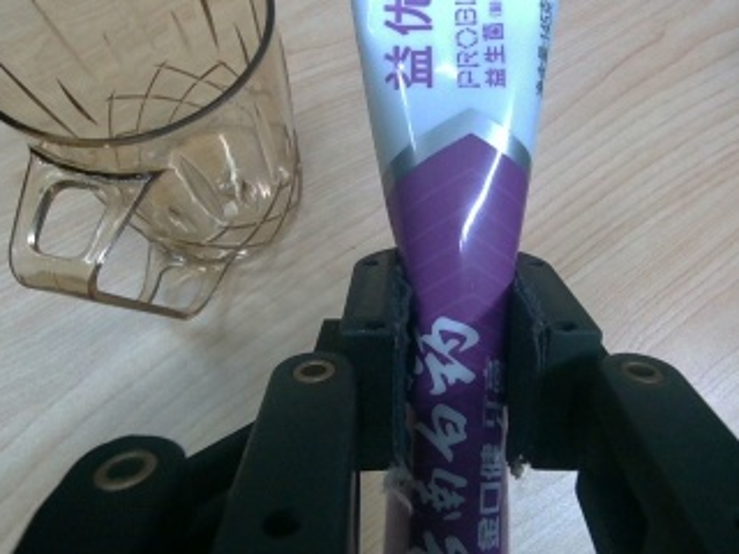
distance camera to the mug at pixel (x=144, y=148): 12.3 cm.
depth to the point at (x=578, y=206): 22.4 cm.
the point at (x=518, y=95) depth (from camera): 8.5 cm.
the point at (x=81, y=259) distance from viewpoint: 12.5 cm.
